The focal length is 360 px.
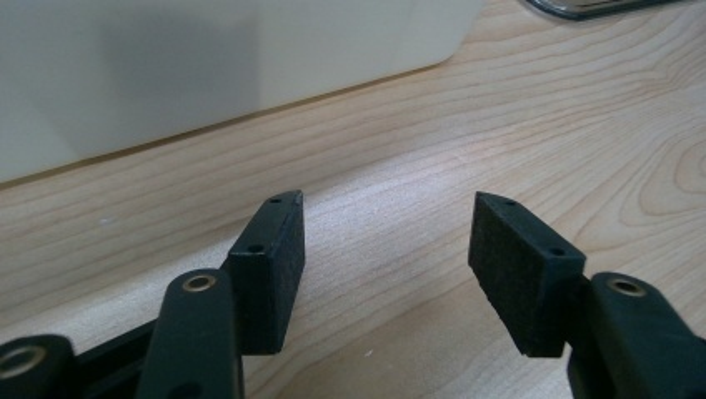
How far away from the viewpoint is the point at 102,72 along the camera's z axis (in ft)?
0.29

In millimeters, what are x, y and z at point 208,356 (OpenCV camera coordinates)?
(-20, 22, 50)

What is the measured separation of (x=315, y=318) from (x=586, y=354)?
67mm

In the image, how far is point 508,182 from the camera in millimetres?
145

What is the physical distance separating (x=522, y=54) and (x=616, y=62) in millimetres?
64

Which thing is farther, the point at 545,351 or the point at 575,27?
the point at 575,27

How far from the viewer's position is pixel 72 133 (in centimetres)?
10.0

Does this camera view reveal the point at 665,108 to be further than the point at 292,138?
Yes

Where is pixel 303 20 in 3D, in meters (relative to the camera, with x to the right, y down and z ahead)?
(-0.014, -0.053, 0.107)

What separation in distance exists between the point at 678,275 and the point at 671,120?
9.7 cm

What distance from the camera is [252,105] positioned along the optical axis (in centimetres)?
12.8

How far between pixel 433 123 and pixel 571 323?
0.332 ft

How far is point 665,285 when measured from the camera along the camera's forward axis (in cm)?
13.5

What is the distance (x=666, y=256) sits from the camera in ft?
0.47

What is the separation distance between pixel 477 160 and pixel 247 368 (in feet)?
0.37

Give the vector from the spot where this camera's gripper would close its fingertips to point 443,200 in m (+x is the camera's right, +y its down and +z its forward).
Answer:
(0.024, -0.006, 0.022)

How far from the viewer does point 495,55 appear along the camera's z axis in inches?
7.37

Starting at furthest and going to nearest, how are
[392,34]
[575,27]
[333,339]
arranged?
[575,27]
[392,34]
[333,339]

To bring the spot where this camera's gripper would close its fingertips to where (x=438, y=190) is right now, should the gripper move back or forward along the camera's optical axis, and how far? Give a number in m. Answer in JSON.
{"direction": "forward", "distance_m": 0.024}

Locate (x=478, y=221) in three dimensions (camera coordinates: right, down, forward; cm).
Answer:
(3.4, 0.6, 9.5)

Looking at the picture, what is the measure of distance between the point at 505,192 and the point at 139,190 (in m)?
0.13

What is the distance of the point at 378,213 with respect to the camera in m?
0.13

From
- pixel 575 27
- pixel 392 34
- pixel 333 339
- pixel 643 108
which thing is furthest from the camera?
pixel 575 27

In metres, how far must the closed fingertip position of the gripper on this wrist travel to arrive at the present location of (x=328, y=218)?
0.02

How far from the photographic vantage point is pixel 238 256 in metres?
0.07

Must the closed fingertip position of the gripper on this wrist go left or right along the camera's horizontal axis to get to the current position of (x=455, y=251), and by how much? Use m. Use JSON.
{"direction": "right", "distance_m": 0.025}

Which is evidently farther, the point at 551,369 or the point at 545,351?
the point at 551,369
